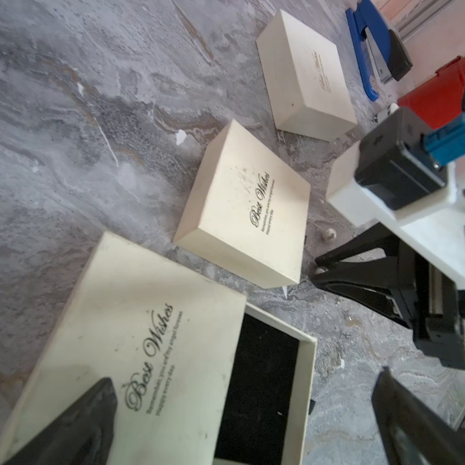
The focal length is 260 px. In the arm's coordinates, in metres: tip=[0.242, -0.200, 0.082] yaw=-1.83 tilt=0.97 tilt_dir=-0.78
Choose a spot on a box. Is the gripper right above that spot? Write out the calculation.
Box: at (301, 63)
Spot straight below the gripper: (203, 374)
Offset right in the picture ≈ 0.081 m
Offset up in the picture ≈ 0.232 m
Picture right, in the arm's axes = (cos(yaw), sin(yaw)) = (cos(-1.83), sin(-1.83)) = (-0.256, -0.967)
Picture up, in the arm's axes = (-sin(yaw), cos(yaw)) = (0.967, -0.256)
Move = offset right * picture right + offset up * picture up = 0.081 * (-0.256, -0.967) + 0.232 * (0.967, -0.256) = (0.204, -0.138) m
Goal = tip + move = (0.242, -0.200) + (0.204, -0.138) = (0.446, -0.338) m
Length of the move = sqrt(0.204^2 + (-0.138)^2) = 0.246 m
Lined up (within 0.02 m)? 0.246 >= 0.02, so no
